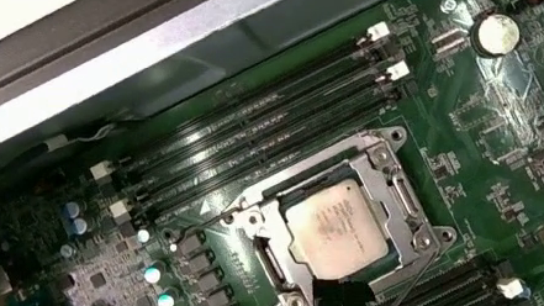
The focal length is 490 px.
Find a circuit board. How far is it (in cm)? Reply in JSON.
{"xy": [122, 232], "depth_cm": 22.9}
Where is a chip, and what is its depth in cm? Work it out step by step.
Position in the image: (338, 238)
Endpoints: (293, 254), (371, 214)
Size in the image = sqrt((371 - 293)**2 + (254 - 214)**2) = 88 px
Actual size ~ 4.3 cm
Distance from the camera = focal length * actual size / size in the image = 490 * 4.3 / 88 = 23.9 cm
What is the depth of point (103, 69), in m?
0.099
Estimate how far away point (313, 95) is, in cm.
24.4
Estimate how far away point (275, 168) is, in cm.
24.5
